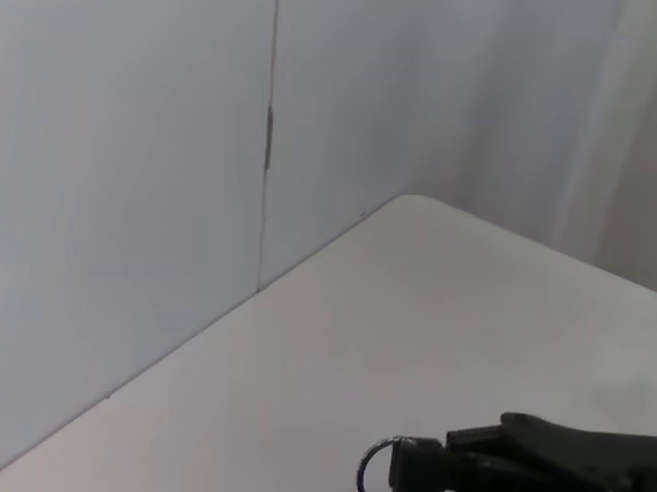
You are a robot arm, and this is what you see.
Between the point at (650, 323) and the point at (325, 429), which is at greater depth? The point at (650, 323).
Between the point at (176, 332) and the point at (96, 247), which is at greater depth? The point at (176, 332).
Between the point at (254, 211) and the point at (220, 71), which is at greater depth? The point at (254, 211).
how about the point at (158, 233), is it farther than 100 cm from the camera No.
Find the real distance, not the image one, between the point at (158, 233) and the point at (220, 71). About 10 cm.
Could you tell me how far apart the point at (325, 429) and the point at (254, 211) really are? About 15 cm.
